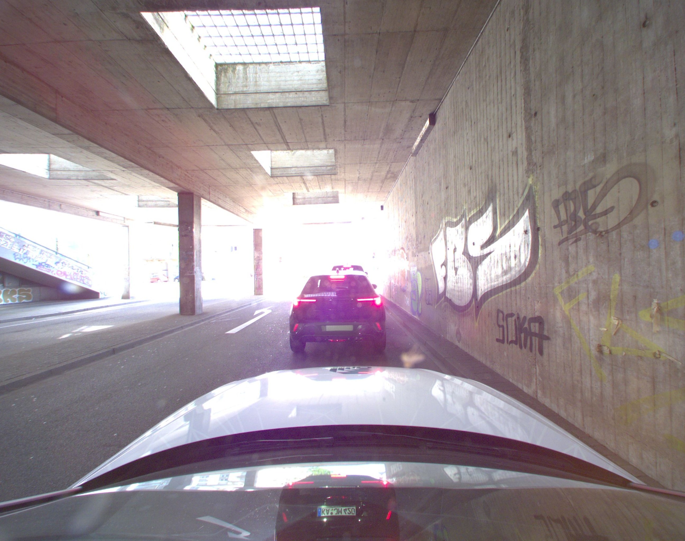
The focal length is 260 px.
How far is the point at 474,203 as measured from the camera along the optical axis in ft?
13.2

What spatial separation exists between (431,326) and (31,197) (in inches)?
654

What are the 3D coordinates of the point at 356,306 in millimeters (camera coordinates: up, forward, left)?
(-648, 4461, -169)

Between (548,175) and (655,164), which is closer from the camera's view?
(655,164)

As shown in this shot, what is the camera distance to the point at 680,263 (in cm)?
158

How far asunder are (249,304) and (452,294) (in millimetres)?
9451

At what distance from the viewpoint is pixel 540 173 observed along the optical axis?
8.80 feet

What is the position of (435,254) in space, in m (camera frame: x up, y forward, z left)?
(0.32, 5.84, -2.00)

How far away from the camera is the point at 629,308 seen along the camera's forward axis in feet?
6.14

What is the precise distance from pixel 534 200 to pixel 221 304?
37.7ft

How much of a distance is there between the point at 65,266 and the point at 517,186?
2014cm

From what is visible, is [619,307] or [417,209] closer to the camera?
[619,307]

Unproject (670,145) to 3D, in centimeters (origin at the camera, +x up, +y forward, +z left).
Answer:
(77, 161, -203)

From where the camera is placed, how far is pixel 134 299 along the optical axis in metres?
15.5

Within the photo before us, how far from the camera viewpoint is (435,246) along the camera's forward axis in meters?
5.75

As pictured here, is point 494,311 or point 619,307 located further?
point 494,311

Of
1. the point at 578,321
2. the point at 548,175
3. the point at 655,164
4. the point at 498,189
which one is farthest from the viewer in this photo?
the point at 498,189

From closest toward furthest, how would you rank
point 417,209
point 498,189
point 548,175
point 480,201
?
1. point 548,175
2. point 498,189
3. point 480,201
4. point 417,209

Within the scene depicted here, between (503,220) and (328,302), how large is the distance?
9.38 feet

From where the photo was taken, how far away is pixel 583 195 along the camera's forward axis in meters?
2.21

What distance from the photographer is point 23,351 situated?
4843 millimetres

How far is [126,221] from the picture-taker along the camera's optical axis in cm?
1550

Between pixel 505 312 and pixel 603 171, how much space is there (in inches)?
72.2
